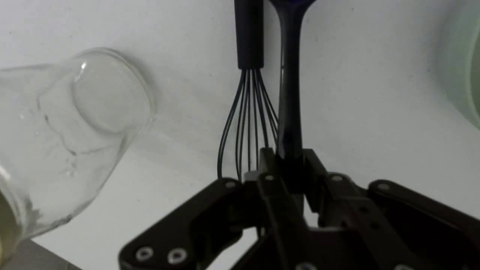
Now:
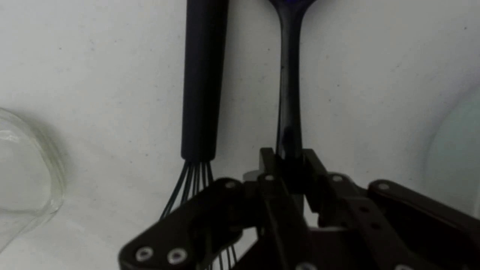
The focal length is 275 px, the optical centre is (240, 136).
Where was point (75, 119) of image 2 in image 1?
[156, 52]
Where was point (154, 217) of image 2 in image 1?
[221, 125]
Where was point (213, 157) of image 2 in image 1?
[262, 66]
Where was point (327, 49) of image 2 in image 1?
out of view
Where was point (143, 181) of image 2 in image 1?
[210, 96]
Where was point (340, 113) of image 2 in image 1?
[364, 18]
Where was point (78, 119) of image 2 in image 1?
[158, 52]
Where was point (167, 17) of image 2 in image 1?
out of view
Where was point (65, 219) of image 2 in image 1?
[157, 132]
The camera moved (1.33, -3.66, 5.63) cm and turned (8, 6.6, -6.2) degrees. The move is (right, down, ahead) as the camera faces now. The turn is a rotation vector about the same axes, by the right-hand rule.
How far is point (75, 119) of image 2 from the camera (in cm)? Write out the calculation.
Same point in image 1: (156, 52)
Lens distortion: small
Without the rotation = (156, 52) rotated by (-8, -6.6, 6.2) degrees = (131, 80)
Parallax in x = 131 − 75 = 56 px
Pixels from centre = 131 − 240 = -109 px
Depth = (focal length × move right − pixels from centre × move ahead) ÷ parallax = (275 × 1.33 − (-109) × 5.63) ÷ 56 = (365.75 − (-613.67)) ÷ 56 = 979.42 ÷ 56 = 17.5 cm
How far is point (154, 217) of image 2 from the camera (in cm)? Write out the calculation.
Same point in image 1: (221, 125)
Lens distortion: small
Without the rotation = (221, 125) rotated by (-8, -6.6, 6.2) degrees = (188, 160)
Parallax in y = 160 − 217 = -57 px
Pixels from centre = 160 − 136 = 24 px
Depth = (focal length × move down − pixels from centre × move ahead) ÷ parallax = (275 × (-3.66) − 24 × 5.63) ÷ (-57) = (-1006.5 − 135.12) ÷ (-57) = -1141.62 ÷ (-57) = 20.0 cm
